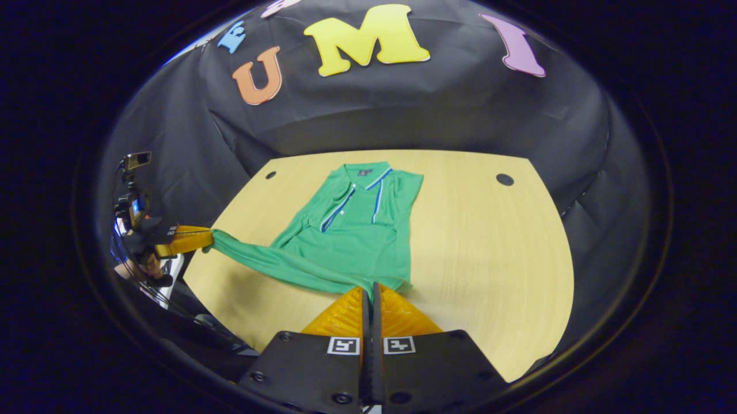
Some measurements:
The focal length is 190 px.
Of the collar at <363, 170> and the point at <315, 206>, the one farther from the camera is the collar at <363, 170>.
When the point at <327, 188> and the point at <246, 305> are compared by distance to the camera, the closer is the point at <246, 305>.
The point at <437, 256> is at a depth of 0.310 m.
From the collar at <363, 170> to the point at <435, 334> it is 0.543 m.
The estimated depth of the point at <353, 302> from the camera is 0.115 m.
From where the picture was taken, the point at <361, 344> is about 0.065 m away.
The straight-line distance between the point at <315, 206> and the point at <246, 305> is 0.337 m.
